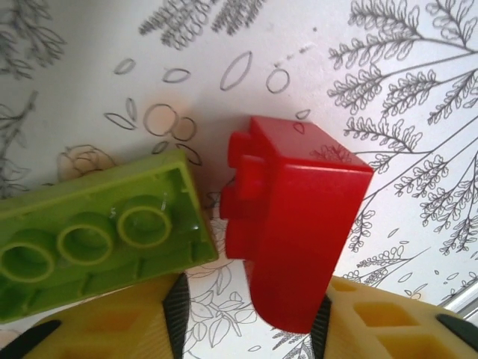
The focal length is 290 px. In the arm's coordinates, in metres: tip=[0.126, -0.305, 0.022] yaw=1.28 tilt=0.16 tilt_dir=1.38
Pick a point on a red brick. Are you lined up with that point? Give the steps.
Red brick: pixel (299, 224)
Spot straight below the gripper: (242, 265)
Offset right in the image ≈ 0.007 m
Offset up in the image ≈ 0.037 m
Image right, in the arm's axes = (cos(yaw), sin(yaw)) = (cos(1.28), sin(1.28)) = (0.287, 0.958)
Image up, in the arm's axes = (-sin(yaw), cos(yaw)) = (-0.958, 0.287)
Move = offset right × image right + offset up × image up = 0.007 × (0.287, 0.958) + 0.037 × (-0.958, 0.287) = (-0.033, 0.017) m
New position = tip + move = (0.126, -0.305) + (-0.033, 0.017) = (0.093, -0.288) m
Length of the move = √((-0.033)² + 0.017²) = 0.037 m
Lined up (within 0.02 m)? 0.037 ≥ 0.02, so no
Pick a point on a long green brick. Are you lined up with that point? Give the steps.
Long green brick: pixel (97, 247)
Spot straight below the gripper: (242, 265)
Offset right in the image ≈ -0.042 m
Offset up in the image ≈ 0.021 m
Image right, in the arm's axes = (cos(yaw), sin(yaw)) = (cos(1.28), sin(1.28)) = (0.287, 0.958)
Image up, in the arm's axes = (-sin(yaw), cos(yaw)) = (-0.958, 0.287)
Move = offset right × image right + offset up × image up = -0.042 × (0.287, 0.958) + 0.021 × (-0.958, 0.287) = (-0.032, -0.034) m
New position = tip + move = (0.126, -0.305) + (-0.032, -0.034) = (0.094, -0.339) m
Length of the move = √((-0.032)² + (-0.034)²) = 0.047 m
Lined up (within 0.02 m)? 0.047 ≥ 0.02, so no
